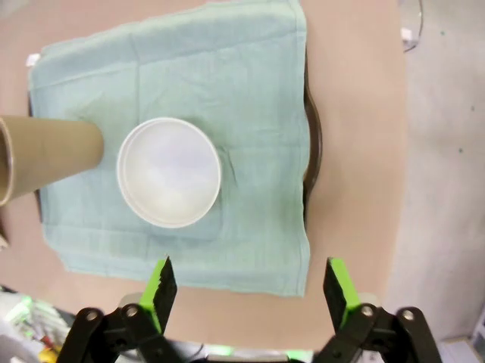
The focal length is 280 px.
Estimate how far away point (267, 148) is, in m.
0.304
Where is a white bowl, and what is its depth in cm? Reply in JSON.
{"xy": [168, 171], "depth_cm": 31.2}
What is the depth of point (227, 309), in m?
0.362
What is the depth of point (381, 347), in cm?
8.4
